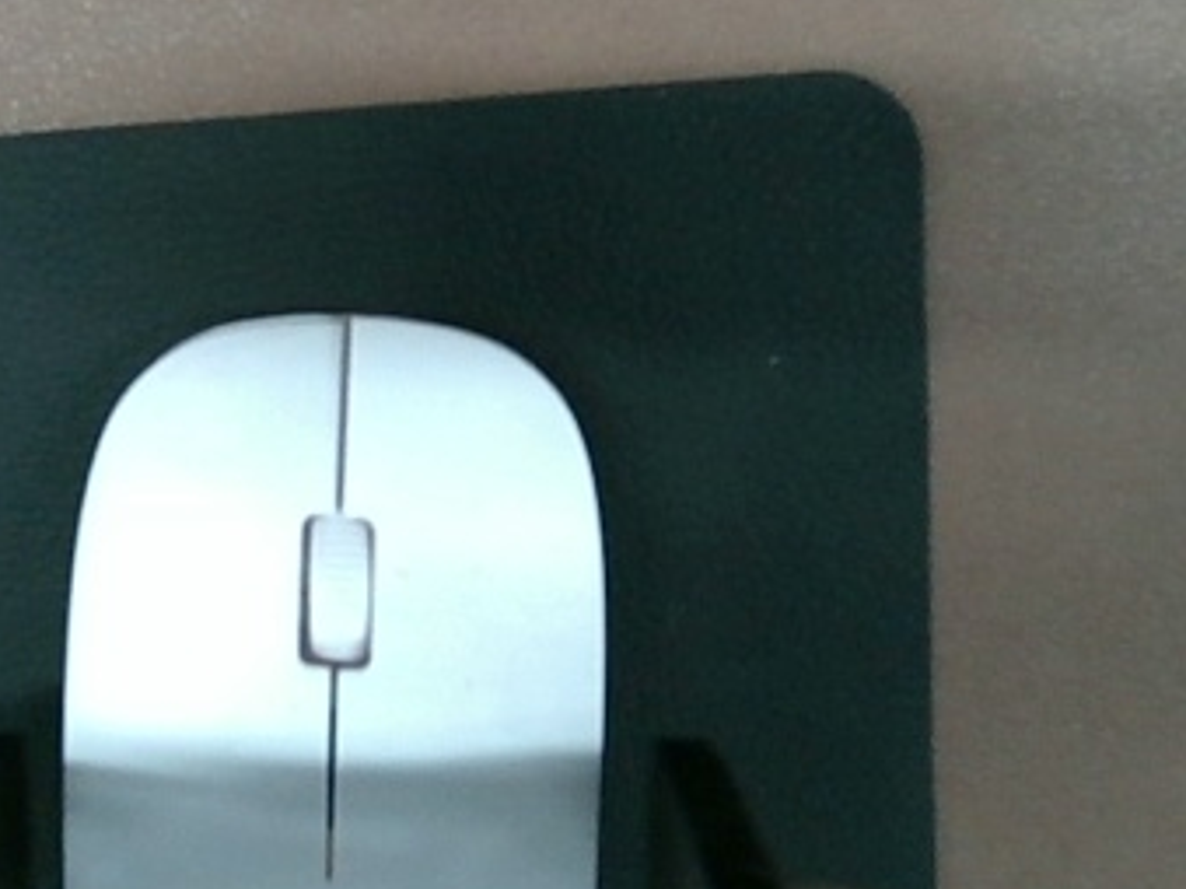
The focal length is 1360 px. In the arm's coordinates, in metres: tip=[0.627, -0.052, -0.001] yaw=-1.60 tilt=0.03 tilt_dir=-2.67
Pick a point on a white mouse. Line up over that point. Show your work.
White mouse: at (330, 659)
Spot straight below the gripper: (335, 839)
Gap right in the image ≈ 0.001 m
Gap up in the image ≈ 0.029 m
Image right, in the arm's axes = (cos(yaw), sin(yaw)) = (cos(-1.60), sin(-1.60)) = (-0.029, -1.000)
Image up, in the arm's axes = (-sin(yaw), cos(yaw)) = (1.000, -0.029)
Move = gap right × image right + gap up × image up = 0.001 × (-0.029, -1.000) + 0.029 × (1.000, -0.029) = (0.029, -0.002) m
Target = tip + move = (0.627, -0.052) + (0.029, -0.002) = (0.656, -0.054) m
Length of the move = √(0.029² + (-0.002)²) = 0.029 m
Lined up before moving (within 0.02 m)? 0.029 ≥ 0.02, so no
